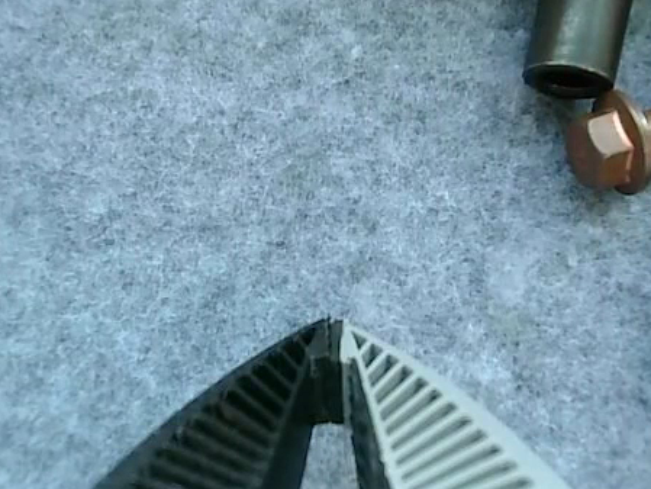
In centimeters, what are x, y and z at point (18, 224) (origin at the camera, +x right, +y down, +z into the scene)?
(-5.9, -0.4, 13.0)

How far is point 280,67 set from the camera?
12.8 cm

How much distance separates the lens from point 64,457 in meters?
0.126

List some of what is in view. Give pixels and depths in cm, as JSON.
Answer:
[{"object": "grey carpet", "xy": [195, 109], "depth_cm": 12.9}]

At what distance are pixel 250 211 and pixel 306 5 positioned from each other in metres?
0.042

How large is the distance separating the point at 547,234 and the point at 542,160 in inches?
0.56

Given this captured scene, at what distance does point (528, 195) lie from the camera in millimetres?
124

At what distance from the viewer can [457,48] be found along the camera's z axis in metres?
0.126

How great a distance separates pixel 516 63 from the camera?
125 mm

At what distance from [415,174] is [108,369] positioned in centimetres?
6.9

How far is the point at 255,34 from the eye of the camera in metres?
0.129

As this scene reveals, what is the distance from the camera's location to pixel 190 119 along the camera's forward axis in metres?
0.129

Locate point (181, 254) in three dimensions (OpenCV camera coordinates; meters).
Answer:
(-0.027, 0.002, 0.128)

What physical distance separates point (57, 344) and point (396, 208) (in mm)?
69

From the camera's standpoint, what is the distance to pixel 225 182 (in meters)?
0.128
